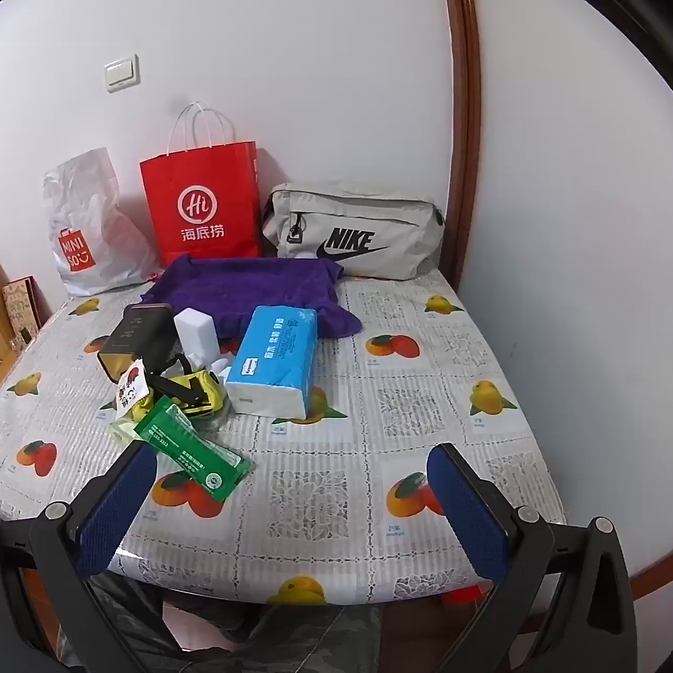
### Name the wider object in real life: the blue tissue pack or the white bag located at 100,253. Answer in JSON.
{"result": "white bag"}

### Up or down in the image: which way must the blue tissue pack move to reach the white bag located at 100,253? Answer in JSON.
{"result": "up"}

### Taking the grey bag located at 376,232 as the reference point, is the green packet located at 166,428 to the right or to the left in the picture? Answer in JSON.
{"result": "left"}

### Is the white bag located at 100,253 to the left or right of the grey bag located at 376,232 in the image? Answer in JSON.
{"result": "left"}

### Going by the picture alone, is the grey bag located at 376,232 up or down from the green packet? One word. Answer in JSON.
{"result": "up"}

### Is the green packet at a smaller or larger distance from the camera than the grey bag located at 376,232? Say closer or farther. Answer in JSON.
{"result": "closer"}

